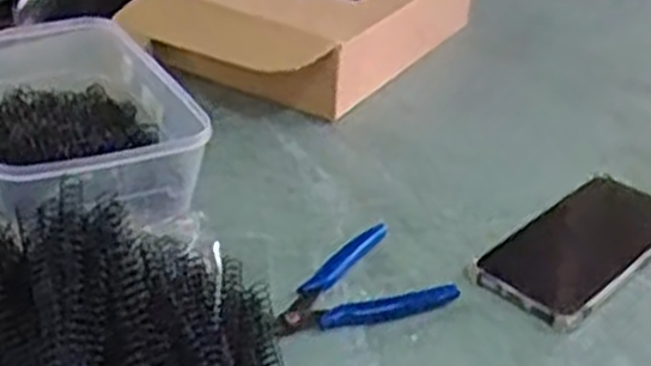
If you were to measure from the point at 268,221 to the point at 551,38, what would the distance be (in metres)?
0.483

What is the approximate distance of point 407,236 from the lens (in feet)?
2.308

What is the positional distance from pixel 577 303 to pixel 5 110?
481 mm

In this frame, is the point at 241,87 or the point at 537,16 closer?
the point at 241,87

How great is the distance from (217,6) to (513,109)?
29.1cm

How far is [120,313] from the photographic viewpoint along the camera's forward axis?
1.683 feet

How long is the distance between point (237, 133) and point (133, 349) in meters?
0.346

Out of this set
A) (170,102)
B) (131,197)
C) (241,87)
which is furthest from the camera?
(241,87)

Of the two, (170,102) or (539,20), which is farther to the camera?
(539,20)

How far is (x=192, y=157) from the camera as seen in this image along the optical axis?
2.203ft

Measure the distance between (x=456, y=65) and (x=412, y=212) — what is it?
27.9 cm

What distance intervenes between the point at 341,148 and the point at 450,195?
106mm

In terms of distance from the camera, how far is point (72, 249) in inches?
20.61

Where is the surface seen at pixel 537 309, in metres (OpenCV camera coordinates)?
(0.138, 0.082, 0.629)

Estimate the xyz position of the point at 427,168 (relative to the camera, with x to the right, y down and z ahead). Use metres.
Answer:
(0.082, -0.012, 0.775)

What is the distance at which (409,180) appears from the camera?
759 millimetres

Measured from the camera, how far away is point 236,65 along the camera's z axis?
0.833m

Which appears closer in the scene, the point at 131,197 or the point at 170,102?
the point at 131,197

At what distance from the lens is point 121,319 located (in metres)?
0.511

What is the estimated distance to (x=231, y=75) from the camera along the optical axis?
2.782 ft

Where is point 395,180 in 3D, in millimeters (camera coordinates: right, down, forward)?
(55, -2, 758)

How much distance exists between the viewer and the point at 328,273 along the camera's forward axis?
2.137 ft

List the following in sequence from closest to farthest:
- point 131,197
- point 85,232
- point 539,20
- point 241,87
point 85,232
point 131,197
point 241,87
point 539,20
